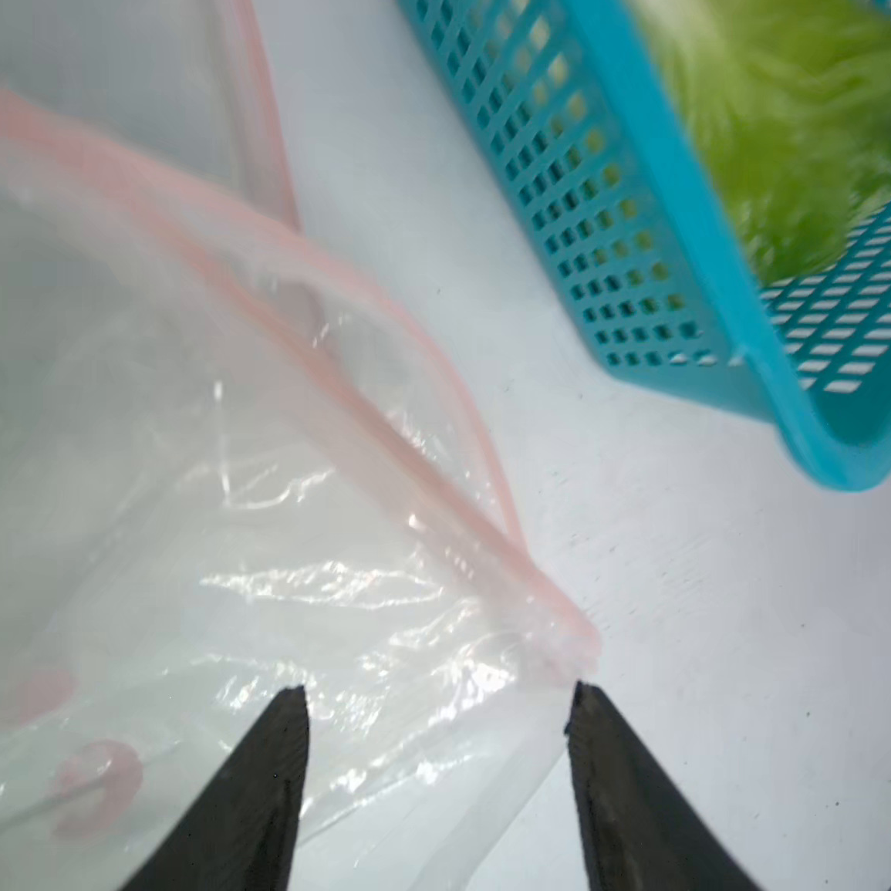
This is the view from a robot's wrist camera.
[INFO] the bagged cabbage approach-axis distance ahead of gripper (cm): 13.4
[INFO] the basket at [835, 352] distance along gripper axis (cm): 12.3
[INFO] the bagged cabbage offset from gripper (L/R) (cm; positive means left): -11.1
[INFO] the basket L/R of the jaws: right
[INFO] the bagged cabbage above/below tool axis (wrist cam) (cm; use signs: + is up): 10.7
